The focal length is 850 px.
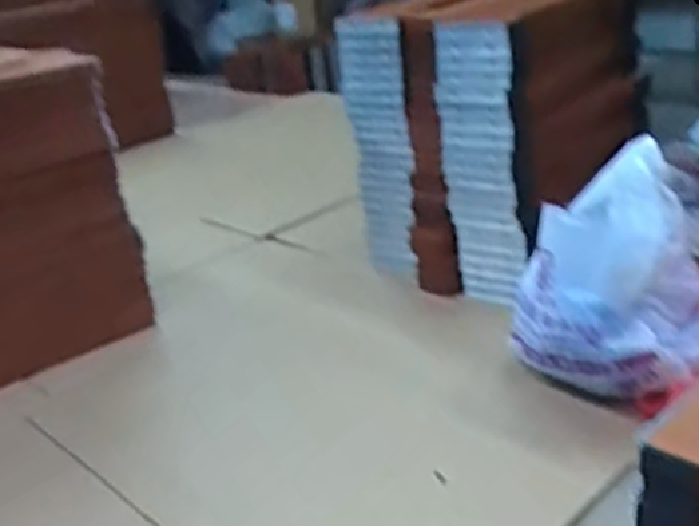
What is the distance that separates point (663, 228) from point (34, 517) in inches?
22.16

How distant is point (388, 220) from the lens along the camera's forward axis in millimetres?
1027

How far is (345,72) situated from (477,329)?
0.325 metres

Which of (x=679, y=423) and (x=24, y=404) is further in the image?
(x=24, y=404)

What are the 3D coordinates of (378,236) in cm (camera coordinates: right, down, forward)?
(3.6, -3.3, 104.3)

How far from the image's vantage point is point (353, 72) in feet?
3.152

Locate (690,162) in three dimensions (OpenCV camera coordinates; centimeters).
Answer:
(35.1, -10.3, 86.2)

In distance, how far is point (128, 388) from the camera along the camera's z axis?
937 millimetres

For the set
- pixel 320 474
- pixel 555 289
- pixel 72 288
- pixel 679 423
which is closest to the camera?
pixel 679 423

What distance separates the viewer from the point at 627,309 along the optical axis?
693 millimetres

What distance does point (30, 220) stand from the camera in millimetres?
863

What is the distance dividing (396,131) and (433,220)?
0.119 meters

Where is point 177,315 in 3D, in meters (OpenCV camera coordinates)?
(-0.205, 0.062, 1.019)

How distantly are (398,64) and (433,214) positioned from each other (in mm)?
174

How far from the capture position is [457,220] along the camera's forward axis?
92.9 centimetres

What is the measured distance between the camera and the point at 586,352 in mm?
708

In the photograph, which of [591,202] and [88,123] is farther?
[88,123]

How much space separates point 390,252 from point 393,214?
0.050 metres

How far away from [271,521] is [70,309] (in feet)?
1.110

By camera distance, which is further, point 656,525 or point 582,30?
point 582,30

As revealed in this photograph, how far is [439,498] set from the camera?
0.796 m

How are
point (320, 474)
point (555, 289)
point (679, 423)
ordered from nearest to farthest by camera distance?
point (679, 423)
point (555, 289)
point (320, 474)

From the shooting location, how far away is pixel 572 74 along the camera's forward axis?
985 millimetres
